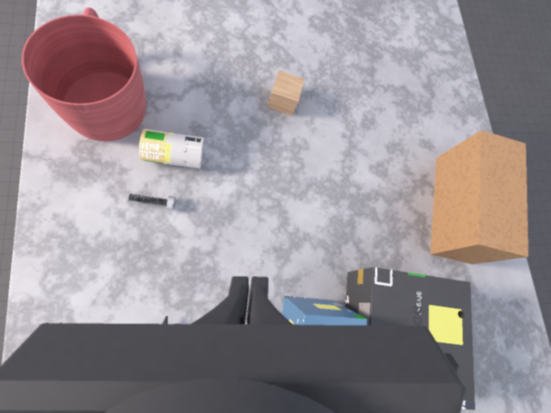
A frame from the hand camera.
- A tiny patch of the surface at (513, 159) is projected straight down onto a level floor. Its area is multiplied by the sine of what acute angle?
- Roughly 90 degrees.
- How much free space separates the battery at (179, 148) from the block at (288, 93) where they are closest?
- Roughly 9.1 centimeters.
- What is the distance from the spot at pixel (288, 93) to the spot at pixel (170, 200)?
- Roughly 17.8 centimeters.
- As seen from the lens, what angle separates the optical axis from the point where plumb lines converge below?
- Roughly 19 degrees.
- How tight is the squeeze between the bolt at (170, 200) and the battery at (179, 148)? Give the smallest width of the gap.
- Roughly 3.3 centimeters.
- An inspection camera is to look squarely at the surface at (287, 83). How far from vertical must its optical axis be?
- Roughly 0 degrees.
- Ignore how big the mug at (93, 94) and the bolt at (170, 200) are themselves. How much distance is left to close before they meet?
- Roughly 6.4 centimeters.
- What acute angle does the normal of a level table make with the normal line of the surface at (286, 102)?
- Roughly 89 degrees.
